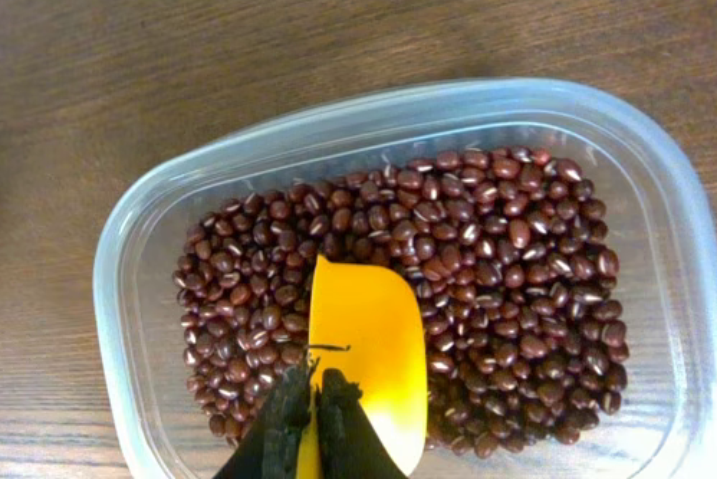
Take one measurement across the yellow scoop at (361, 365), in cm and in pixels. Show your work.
Physical span ~ 2.8 cm
Edges: (319, 365), (426, 365)
Span in the image = 426 - 319 = 107 px
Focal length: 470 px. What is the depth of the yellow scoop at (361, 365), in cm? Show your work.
Depth = focal length * physical span / span in the image = 470 * 2.8 / 107 = 12.3 cm
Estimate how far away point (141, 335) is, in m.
0.145
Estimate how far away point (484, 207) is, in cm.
13.8
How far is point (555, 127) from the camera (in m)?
0.114
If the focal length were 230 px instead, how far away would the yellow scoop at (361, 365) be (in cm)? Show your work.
Depth = focal length * physical span / span in the image = 230 * 2.8 / 107 = 6.0 cm
